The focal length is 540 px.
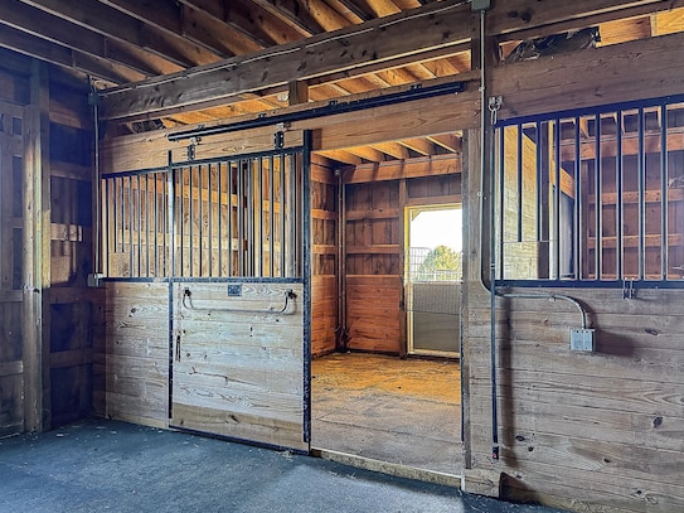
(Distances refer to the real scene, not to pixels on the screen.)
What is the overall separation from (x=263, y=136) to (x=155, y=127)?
1505mm

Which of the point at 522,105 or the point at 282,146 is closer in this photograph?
the point at 522,105

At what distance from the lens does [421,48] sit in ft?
10.0

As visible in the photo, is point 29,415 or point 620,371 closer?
point 620,371

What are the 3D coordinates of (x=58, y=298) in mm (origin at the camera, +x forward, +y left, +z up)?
(3940, 2111, -310)

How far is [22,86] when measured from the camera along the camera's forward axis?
3846mm

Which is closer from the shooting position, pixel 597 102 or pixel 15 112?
pixel 597 102

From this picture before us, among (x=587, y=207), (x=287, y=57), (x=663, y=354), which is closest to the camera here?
(x=663, y=354)

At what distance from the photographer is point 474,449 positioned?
2.82 meters

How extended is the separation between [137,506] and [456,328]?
16.0ft

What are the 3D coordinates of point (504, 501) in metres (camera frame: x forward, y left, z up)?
(2.70, -0.81, -1.22)

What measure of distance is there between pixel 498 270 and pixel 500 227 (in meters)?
0.23

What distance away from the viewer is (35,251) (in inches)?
150

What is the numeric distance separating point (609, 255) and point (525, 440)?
3907 millimetres

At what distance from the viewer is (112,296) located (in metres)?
4.19

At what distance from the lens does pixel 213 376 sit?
3.71m

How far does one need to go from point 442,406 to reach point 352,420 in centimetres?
88

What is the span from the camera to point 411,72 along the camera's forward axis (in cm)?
444

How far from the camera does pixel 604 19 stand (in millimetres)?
2712

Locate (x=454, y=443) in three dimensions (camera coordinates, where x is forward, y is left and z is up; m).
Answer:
(3.53, -0.73, -1.22)

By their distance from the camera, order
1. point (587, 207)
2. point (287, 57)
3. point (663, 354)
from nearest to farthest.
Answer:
point (663, 354), point (287, 57), point (587, 207)

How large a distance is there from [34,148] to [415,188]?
447 centimetres

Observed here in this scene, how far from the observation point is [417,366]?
21.2 feet
